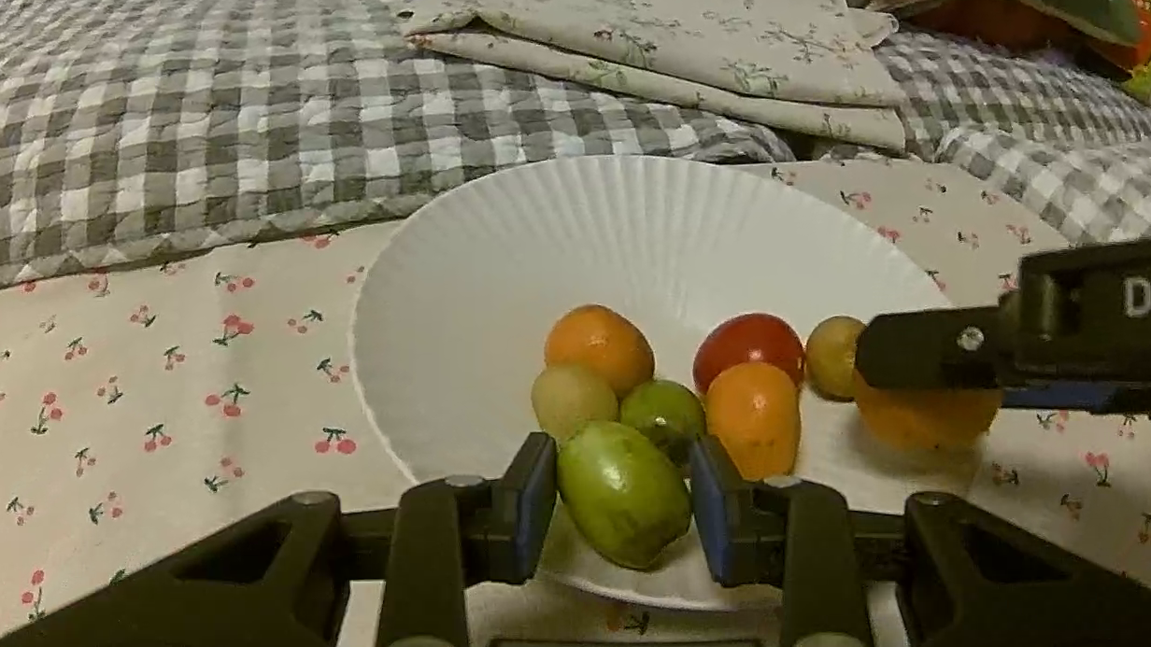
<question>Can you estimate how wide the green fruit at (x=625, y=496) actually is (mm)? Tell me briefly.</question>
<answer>It measures about 31mm.</answer>
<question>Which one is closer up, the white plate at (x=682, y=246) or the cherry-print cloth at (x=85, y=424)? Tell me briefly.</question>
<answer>The cherry-print cloth, I think.</answer>
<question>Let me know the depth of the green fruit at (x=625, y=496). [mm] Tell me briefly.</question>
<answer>Maybe 139mm.</answer>
